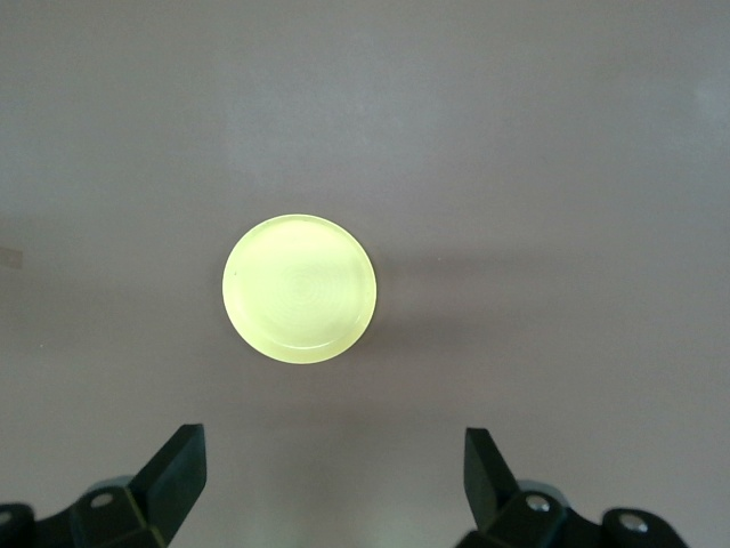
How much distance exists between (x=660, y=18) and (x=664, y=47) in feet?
0.10

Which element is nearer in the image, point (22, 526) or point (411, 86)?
point (22, 526)

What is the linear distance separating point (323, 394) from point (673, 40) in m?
0.59

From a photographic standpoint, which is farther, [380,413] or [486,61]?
[380,413]

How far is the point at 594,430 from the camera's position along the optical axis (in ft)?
1.91

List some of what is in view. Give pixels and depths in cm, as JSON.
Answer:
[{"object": "yellow plate", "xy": [299, 290], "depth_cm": 54.5}]

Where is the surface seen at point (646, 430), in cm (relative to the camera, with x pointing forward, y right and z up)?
(57.9, 36.8, -20.5)

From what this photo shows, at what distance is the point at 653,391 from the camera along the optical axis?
1.870 ft

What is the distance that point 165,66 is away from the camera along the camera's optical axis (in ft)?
1.64

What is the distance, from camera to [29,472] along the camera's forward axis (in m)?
0.59

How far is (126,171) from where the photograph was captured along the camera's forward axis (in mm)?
522

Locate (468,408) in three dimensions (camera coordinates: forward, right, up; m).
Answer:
(0.578, 0.132, -0.174)

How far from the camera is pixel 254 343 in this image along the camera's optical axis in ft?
1.79

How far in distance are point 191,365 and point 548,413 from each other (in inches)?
18.51

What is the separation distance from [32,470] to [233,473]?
0.27 m

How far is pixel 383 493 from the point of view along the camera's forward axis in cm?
60.2

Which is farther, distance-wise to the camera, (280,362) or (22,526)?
(280,362)

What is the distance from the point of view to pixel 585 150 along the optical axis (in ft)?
1.70
